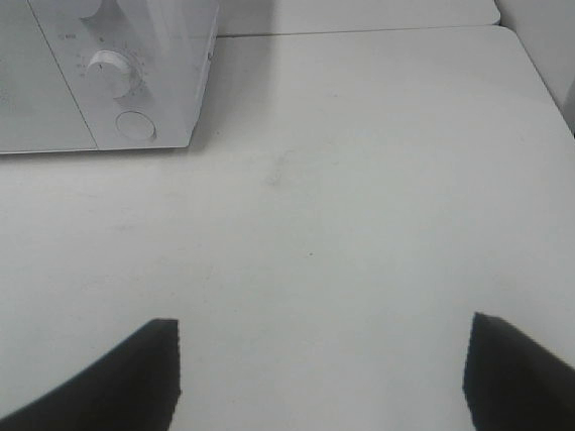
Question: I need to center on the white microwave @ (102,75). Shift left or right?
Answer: The white microwave @ (102,75) is positioned to the gripper's left.

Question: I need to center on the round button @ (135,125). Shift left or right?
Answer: The round button @ (135,125) is positioned to the gripper's left.

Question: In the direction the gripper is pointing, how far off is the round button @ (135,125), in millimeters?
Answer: Along where the gripper points, the separation between its tips and the round button @ (135,125) is 399 mm.

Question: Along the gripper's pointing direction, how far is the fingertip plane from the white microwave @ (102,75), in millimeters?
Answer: The along-axis distance from the fingertips to the white microwave @ (102,75) works out to 353 mm.

